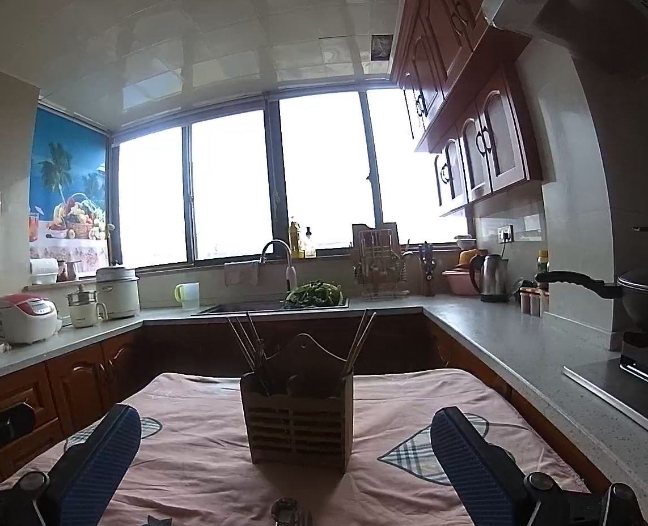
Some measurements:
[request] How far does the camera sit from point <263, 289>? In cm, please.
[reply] 215.2 centimeters
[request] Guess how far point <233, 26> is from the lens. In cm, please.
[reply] 147.9 centimeters
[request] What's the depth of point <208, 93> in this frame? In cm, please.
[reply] 223.9 centimeters
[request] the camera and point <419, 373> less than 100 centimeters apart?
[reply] yes
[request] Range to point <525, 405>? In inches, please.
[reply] 21.2 inches
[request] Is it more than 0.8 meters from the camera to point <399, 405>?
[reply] no
